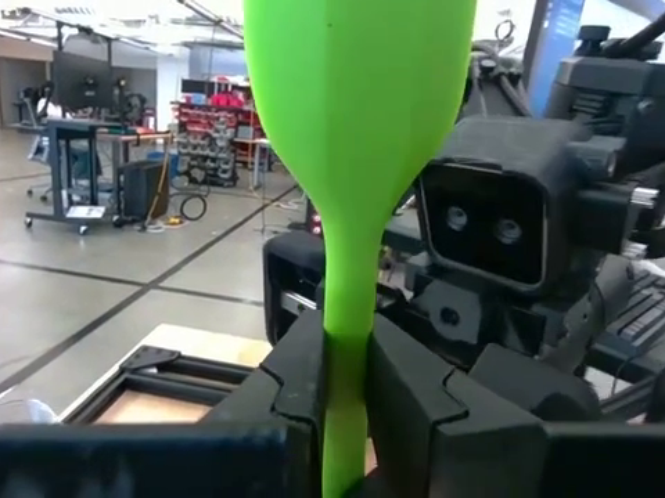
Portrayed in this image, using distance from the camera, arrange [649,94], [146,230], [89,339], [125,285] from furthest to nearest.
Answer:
[146,230], [125,285], [89,339], [649,94]

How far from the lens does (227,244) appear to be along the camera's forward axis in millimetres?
3931

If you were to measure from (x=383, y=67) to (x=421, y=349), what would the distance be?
5.1 centimetres

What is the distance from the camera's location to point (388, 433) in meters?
0.080

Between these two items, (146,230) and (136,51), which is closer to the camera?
(146,230)

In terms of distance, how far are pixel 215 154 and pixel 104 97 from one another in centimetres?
136.7

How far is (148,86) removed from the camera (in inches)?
195.65

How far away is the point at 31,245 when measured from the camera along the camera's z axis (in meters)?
3.297

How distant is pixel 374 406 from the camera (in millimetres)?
88

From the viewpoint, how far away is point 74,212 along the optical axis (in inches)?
152.61

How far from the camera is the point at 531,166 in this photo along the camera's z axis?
13.5cm

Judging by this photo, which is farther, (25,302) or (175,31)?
(175,31)

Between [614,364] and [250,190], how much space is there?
5306mm

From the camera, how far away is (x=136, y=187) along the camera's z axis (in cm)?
412.8

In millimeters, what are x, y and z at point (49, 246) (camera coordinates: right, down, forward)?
(-2198, -16, 3320)

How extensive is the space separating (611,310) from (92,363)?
2.319 metres

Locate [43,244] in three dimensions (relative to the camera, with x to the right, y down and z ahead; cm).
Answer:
(-227.2, -3.9, 336.3)

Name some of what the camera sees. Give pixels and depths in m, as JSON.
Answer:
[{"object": "green spatula", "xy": [348, 154], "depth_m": 0.082}]
